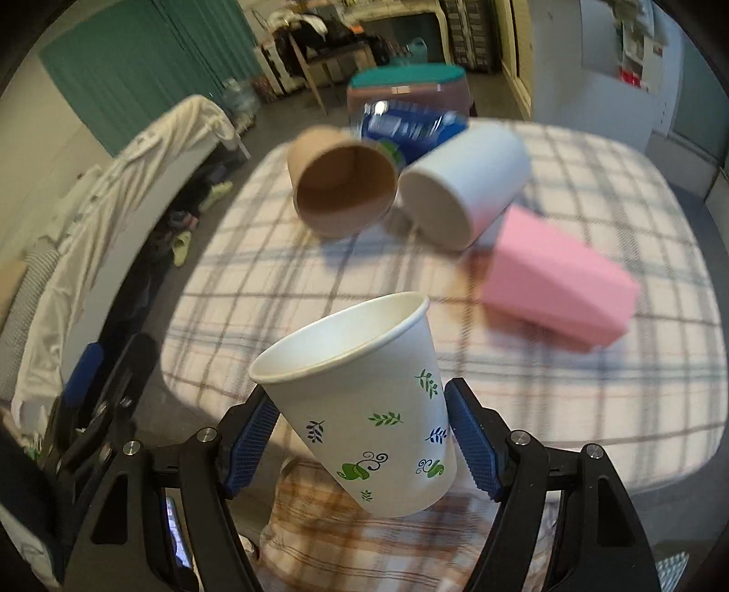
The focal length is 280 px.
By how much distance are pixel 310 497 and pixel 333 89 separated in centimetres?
259.7

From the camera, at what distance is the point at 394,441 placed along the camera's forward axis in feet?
0.274

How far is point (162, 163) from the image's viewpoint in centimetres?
100.1

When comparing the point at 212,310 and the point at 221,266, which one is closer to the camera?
the point at 212,310

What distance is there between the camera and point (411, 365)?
0.082 m

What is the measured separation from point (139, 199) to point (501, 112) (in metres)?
1.941

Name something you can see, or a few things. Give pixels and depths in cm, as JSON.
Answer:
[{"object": "table", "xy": [570, 387], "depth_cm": 13.9}, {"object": "blue-labelled bottle", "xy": [406, 128], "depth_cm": 21.1}, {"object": "pink box", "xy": [556, 287], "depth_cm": 12.3}, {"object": "white paper cup", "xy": [365, 401], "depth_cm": 7.7}, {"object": "brown paper cup", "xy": [342, 182], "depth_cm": 28.3}, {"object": "white cylindrical container", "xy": [460, 187], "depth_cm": 15.6}]

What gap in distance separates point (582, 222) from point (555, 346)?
12.5 cm

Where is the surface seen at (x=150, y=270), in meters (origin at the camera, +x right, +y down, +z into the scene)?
(-1.234, -0.207, 1.265)

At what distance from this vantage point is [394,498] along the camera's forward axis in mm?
94

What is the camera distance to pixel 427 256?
0.704ft

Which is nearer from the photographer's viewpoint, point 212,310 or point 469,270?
point 469,270

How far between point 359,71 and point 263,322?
8.982 ft

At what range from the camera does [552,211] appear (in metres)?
0.201

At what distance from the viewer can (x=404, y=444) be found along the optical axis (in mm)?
85

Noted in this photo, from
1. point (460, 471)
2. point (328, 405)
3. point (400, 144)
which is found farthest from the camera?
point (400, 144)

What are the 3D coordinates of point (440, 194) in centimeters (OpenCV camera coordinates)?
(5.0, -7.3, 16.8)

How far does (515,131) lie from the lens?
262 millimetres
